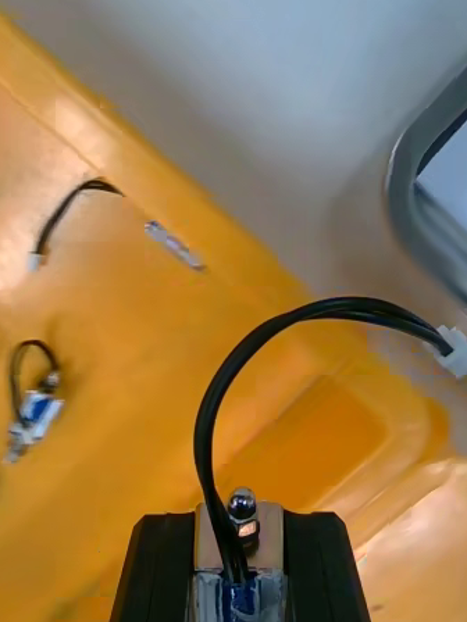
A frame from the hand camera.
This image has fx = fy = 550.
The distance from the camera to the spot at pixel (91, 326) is 0.26 metres.
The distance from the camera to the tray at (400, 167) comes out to 0.20 metres.
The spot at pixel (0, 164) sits 0.23 metres from the camera.
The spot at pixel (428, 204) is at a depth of 0.23 metres.
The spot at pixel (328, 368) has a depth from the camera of 0.19 metres.
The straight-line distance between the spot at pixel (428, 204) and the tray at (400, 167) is 0.04 metres.
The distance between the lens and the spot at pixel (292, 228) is 0.24 metres.
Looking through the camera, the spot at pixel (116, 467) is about 0.29 metres away.
